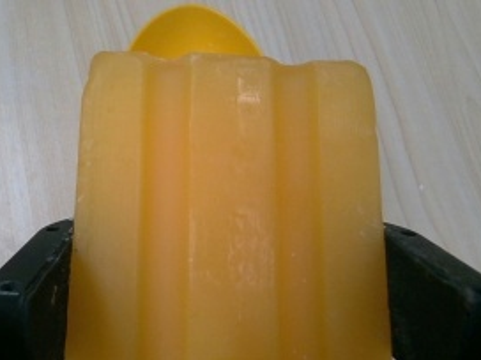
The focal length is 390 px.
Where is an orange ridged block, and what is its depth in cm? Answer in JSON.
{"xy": [229, 313], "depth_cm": 7.6}
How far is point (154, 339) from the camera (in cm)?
7.7
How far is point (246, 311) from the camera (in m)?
0.08
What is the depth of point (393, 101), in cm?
23.7
